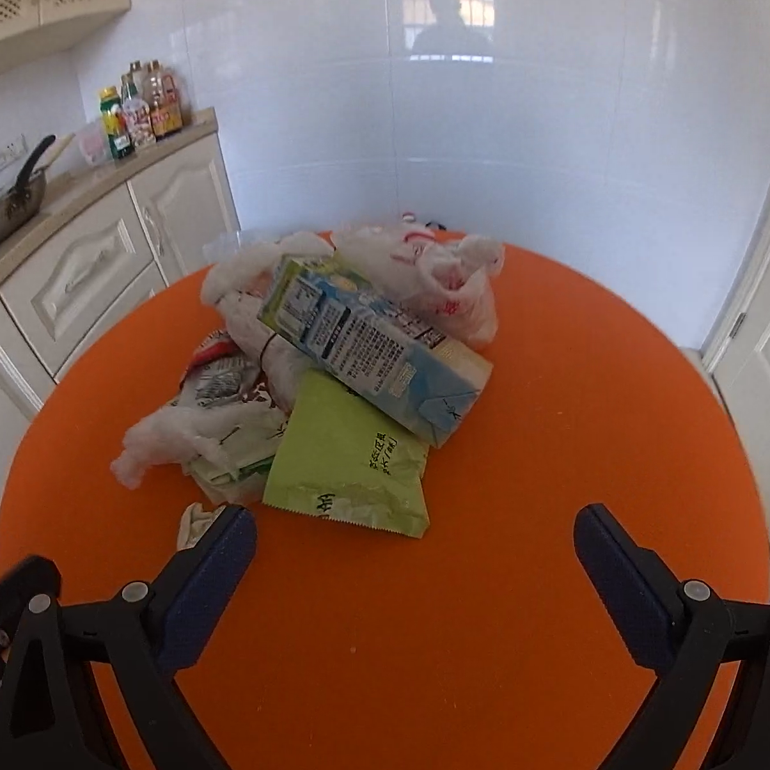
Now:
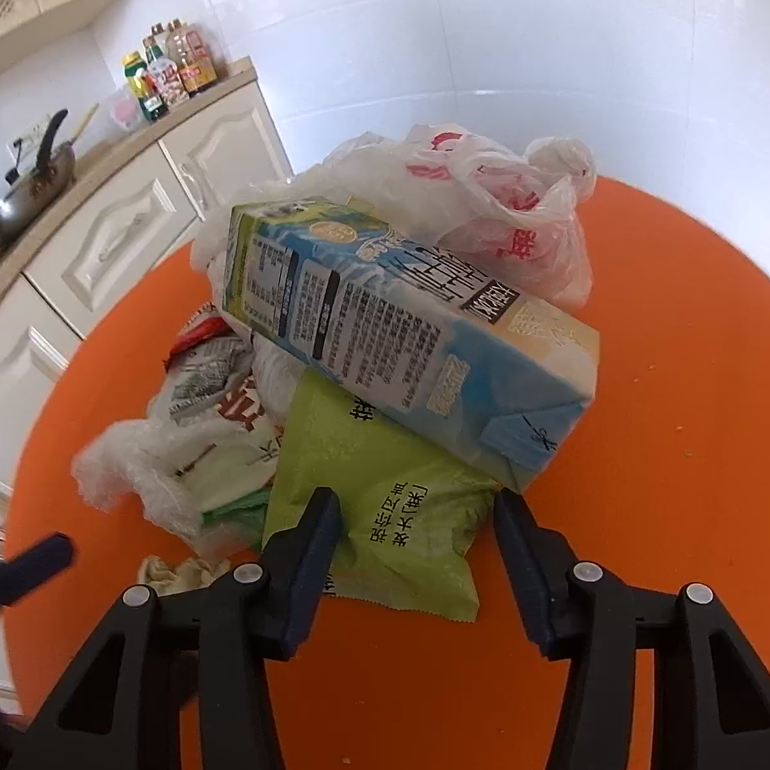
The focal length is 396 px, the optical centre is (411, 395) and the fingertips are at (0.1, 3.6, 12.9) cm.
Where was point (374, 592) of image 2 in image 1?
[361, 513]
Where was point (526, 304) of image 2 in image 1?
[449, 342]
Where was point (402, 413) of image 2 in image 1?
[373, 395]
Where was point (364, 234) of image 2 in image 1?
[360, 288]
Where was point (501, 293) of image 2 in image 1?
[436, 334]
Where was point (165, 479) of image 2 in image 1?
[214, 444]
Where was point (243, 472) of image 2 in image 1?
[264, 443]
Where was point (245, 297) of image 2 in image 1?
[280, 313]
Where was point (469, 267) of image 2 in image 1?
[418, 317]
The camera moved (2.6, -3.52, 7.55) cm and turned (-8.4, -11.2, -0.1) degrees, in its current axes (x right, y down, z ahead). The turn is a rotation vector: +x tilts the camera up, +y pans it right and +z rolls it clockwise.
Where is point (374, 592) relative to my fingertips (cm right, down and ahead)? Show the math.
Match in image 1: (361, 513)
Lens distortion: too large to triangulate
Estimated depth ~ 11.7 cm
Right of the camera ~ -1.2 cm
Down from the camera ~ 6.4 cm
Offset = (right, down, depth) - fingertips = (-1.2, 6.4, 11.7) - (0.1, 3.6, 12.9) = (-1.3, 2.8, -1.2) cm
Is that point where the fingertips would close? no
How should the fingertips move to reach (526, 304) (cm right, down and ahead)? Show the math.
Match in image 1: (449, 342)
Lens distortion: too large to triangulate
Estimated depth ~ 10.9 cm
Right of the camera ~ 3.3 cm
Down from the camera ~ -2.6 cm
Offset = (right, down, depth) - fingertips = (3.3, -2.6, 10.9) - (0.1, 3.6, 12.9) = (3.2, -6.2, -2.0) cm
Is that point where the fingertips would close? no
